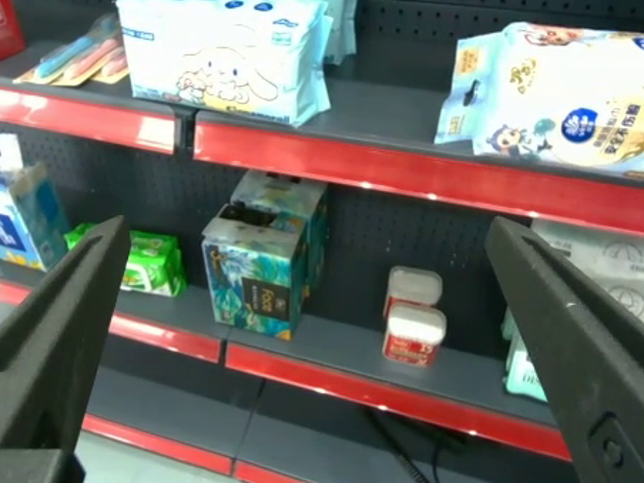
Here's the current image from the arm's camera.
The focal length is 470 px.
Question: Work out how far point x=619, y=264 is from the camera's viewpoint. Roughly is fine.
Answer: roughly 0.72 m

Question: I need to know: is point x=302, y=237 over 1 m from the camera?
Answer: no

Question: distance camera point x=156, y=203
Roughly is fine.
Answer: roughly 0.93 m

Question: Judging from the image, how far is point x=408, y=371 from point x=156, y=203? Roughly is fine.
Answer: roughly 0.58 m

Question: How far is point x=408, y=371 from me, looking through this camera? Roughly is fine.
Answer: roughly 0.73 m

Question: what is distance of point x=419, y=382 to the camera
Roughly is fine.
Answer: roughly 0.72 m

